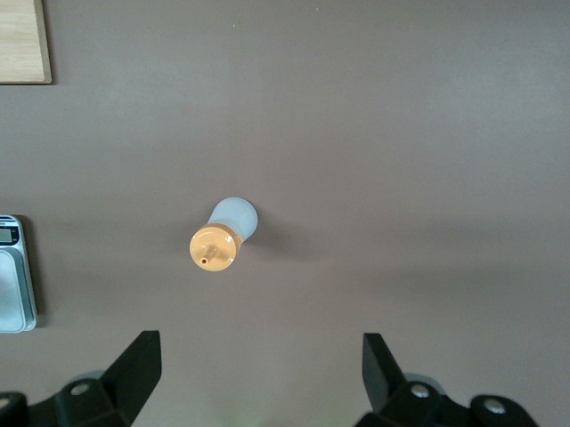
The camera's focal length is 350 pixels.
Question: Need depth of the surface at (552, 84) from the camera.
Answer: Looks like 47.6 centimeters.

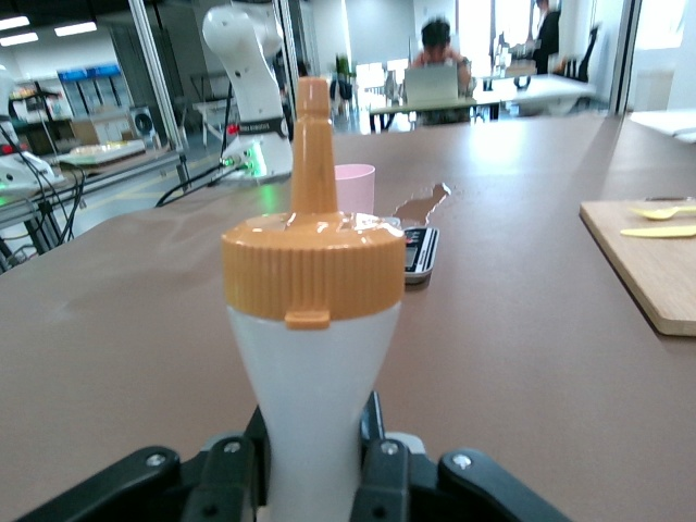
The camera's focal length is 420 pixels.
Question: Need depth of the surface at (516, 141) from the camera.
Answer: Looks like 119.6 centimeters.

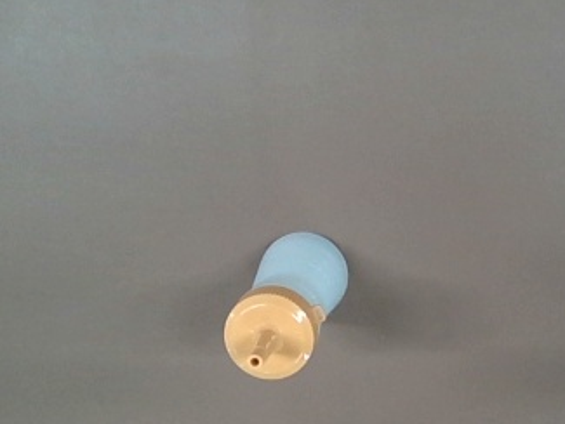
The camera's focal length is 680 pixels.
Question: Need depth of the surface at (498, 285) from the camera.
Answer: Looks like 51.3 centimeters.

